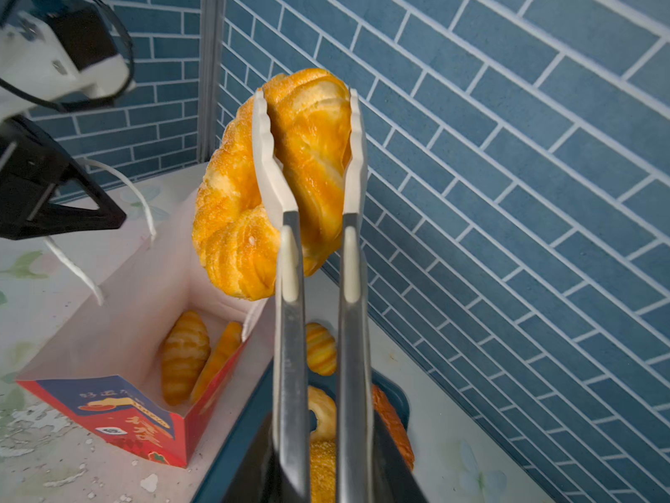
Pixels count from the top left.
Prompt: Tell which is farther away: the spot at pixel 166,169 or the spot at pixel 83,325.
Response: The spot at pixel 166,169

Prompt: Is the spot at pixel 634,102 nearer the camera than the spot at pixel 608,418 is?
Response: Yes

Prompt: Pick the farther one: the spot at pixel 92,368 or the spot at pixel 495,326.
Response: The spot at pixel 495,326

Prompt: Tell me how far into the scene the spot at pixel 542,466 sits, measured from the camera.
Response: 22.4 in

